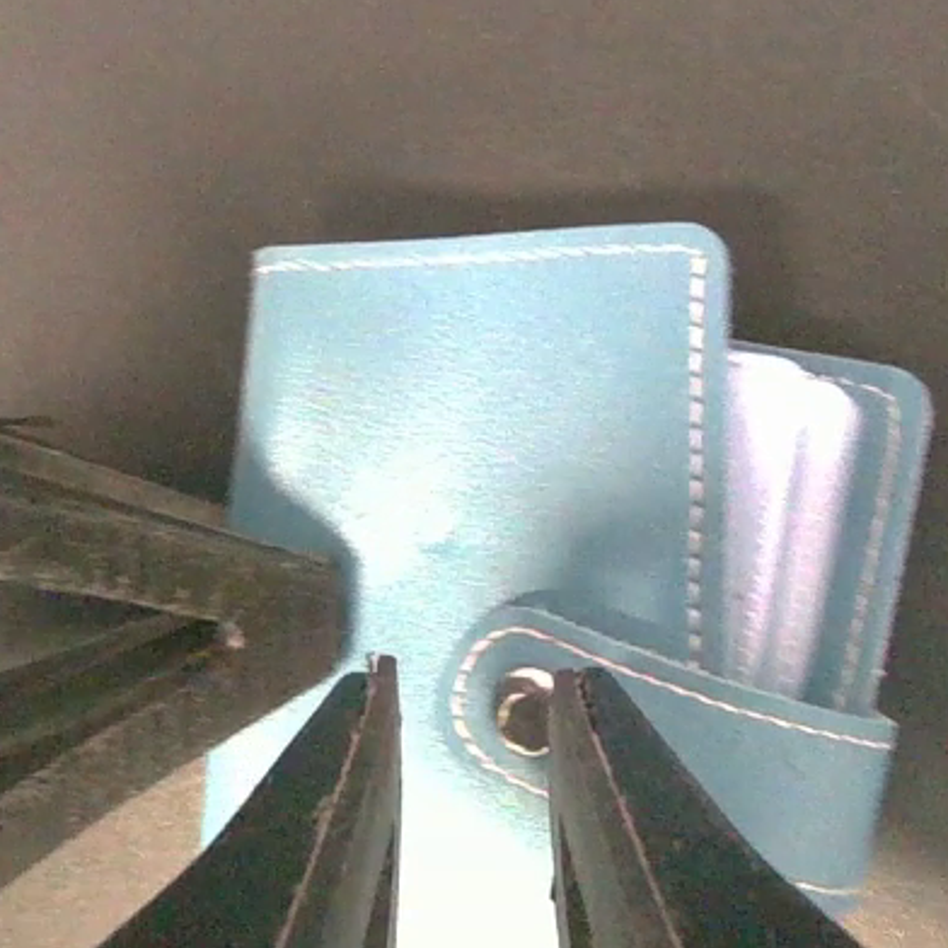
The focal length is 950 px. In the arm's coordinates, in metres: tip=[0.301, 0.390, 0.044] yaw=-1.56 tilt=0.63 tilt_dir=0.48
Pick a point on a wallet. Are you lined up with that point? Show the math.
Wallet: at (523, 434)
Going straight down, the gripper lands at: (514, 688)
Gap right in the picture ≈ 0.000 m
Gap up in the picture ≈ 0.029 m
Picture right, in the arm's axes = (cos(yaw), sin(yaw)) = (cos(-1.56), sin(-1.56)) = (0.011, -1.000)
Picture up, in the arm's axes = (-sin(yaw), cos(yaw)) = (1.000, 0.011)
Move = gap right × picture right + gap up × picture up = 0.000 × (0.011, -1.000) + 0.029 × (1.000, 0.011) = (0.029, 0.000) m
New position = tip + move = (0.301, 0.390) + (0.029, 0.000) = (0.330, 0.390) m
Length of the move = √(0.029² + 0.000²) = 0.029 m
Lined up (within 0.02 m)? 0.029 ≥ 0.02, so no
